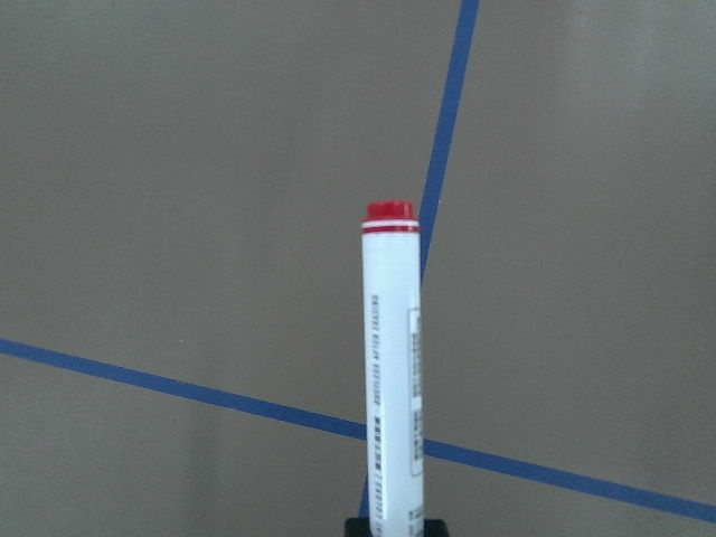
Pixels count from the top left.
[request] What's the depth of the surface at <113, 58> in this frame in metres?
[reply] around 0.331 m
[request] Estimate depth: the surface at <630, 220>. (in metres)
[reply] around 0.298 m
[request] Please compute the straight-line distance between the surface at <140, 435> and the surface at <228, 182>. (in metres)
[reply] around 0.176 m
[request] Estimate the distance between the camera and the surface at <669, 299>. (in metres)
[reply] around 0.298 m
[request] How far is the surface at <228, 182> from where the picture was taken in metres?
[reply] around 0.326 m
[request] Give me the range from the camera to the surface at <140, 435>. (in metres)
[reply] around 0.341 m
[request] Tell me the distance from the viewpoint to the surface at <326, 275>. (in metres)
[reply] around 0.321 m
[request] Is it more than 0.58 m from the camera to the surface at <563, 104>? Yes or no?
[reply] no
